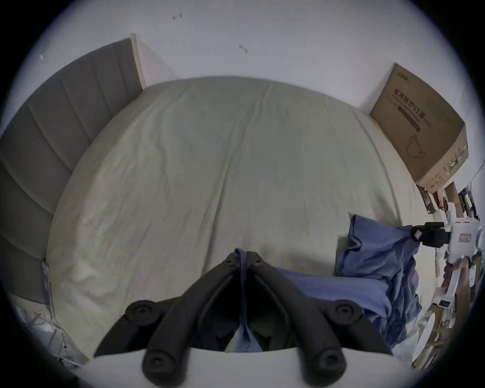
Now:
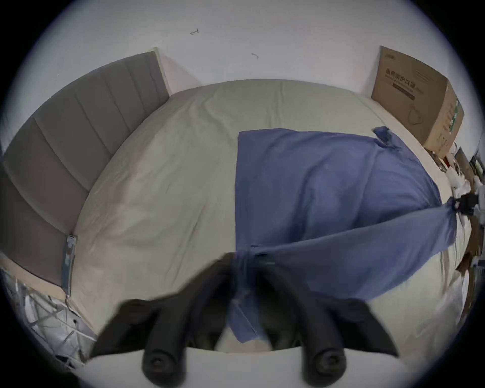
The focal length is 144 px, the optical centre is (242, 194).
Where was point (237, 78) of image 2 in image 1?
[219, 73]
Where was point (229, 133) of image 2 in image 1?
[170, 176]
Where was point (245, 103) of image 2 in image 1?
[208, 117]
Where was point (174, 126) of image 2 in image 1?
[124, 147]
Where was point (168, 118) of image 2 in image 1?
[124, 130]
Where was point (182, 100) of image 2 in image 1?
[148, 100]
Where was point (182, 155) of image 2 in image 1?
[119, 203]
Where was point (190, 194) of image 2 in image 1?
[123, 262]
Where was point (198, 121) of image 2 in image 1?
[147, 144]
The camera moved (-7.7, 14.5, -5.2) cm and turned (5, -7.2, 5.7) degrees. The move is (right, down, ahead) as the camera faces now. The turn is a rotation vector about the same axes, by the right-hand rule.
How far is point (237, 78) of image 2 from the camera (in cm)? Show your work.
Match in image 1: (219, 73)
Lens distortion: too large to triangulate
Depth ≈ 70.7 cm
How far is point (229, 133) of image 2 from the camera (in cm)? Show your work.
Match in image 1: (170, 176)
Lens distortion: too large to triangulate
Depth ≈ 32.3 cm
